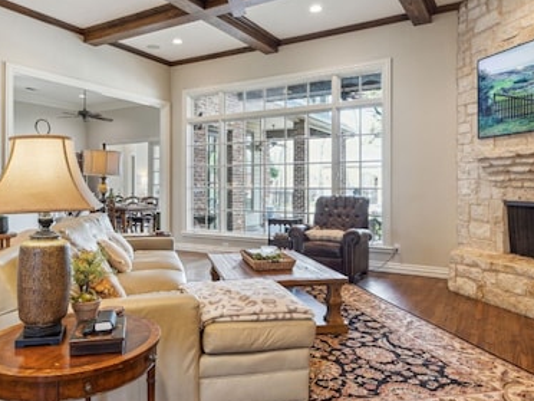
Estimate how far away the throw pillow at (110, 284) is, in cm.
216.6
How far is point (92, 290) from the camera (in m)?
1.983
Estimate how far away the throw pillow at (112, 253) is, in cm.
308.2
